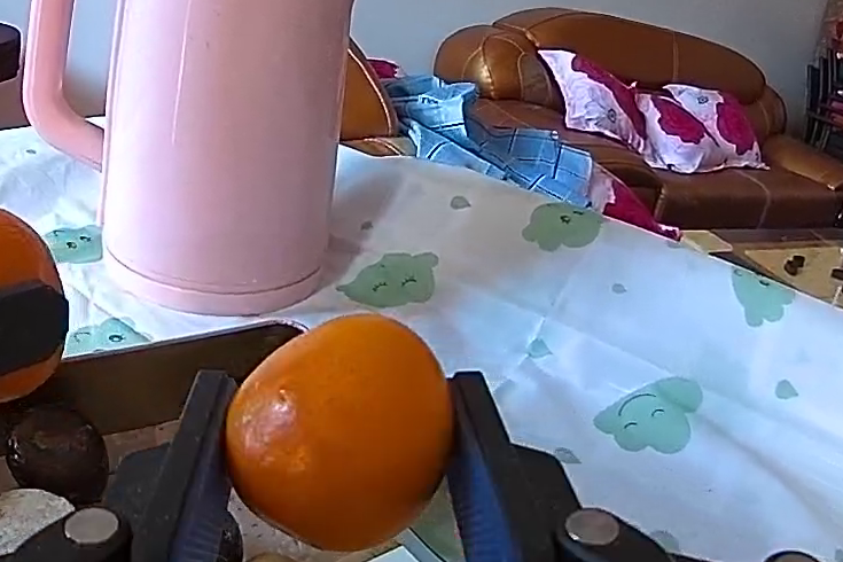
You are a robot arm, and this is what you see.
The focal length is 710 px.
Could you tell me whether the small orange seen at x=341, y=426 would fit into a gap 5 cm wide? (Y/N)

Y

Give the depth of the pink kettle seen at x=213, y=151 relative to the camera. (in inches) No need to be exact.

14 in.

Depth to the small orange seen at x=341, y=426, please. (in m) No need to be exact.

It's roughly 0.10 m from the lens.

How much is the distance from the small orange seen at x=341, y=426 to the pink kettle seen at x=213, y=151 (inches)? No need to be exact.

Straight line: 11 in.

